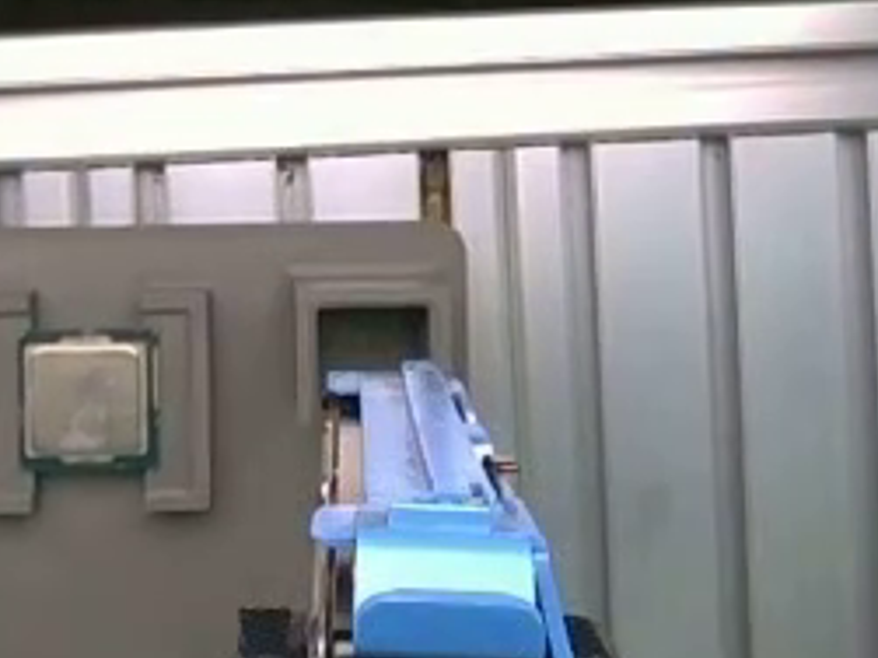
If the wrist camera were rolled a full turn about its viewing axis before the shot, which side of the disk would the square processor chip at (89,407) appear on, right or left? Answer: Left.
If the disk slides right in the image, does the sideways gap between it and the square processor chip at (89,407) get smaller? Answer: No.
